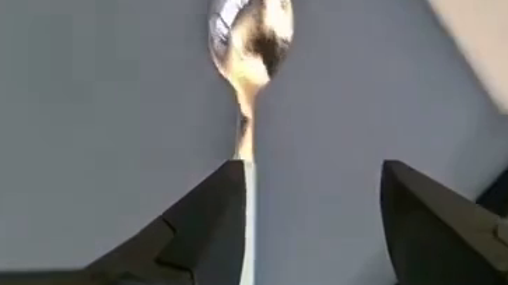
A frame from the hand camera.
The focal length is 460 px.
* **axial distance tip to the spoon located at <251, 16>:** 79 mm
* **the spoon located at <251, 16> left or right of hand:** left
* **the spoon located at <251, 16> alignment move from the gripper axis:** left by 19 mm and up by 28 mm
